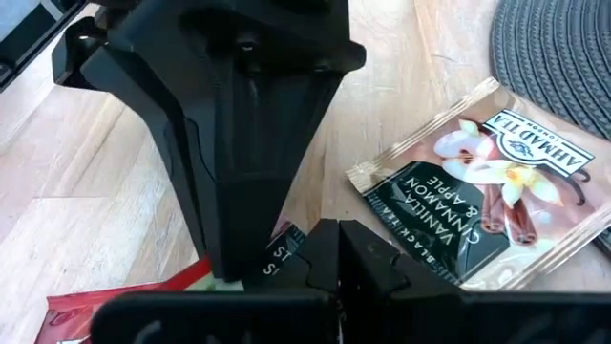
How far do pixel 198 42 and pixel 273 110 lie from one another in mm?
30

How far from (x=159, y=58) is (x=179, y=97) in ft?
0.042

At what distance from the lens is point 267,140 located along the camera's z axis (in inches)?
3.98

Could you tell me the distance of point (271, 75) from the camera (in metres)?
0.103

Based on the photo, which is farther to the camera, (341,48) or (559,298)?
(341,48)

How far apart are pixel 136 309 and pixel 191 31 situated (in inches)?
2.95

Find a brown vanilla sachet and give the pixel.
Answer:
(482,204)

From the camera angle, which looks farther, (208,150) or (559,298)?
(208,150)

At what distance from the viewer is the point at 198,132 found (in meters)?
0.095

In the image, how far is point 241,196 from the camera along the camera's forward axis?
9.7cm

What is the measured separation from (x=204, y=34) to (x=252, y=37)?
0.013 metres

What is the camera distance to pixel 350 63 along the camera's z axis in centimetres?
11.1

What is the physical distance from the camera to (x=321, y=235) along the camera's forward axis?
0.088 m

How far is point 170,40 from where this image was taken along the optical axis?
0.089m

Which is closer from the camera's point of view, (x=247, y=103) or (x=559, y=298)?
(x=559, y=298)

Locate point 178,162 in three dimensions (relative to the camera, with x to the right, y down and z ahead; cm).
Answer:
(-4.1, -0.4, 9.9)

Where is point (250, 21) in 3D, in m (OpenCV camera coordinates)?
(-0.016, -0.043, 0.087)

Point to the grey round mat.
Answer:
(563, 57)

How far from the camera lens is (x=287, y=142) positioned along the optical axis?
0.103m
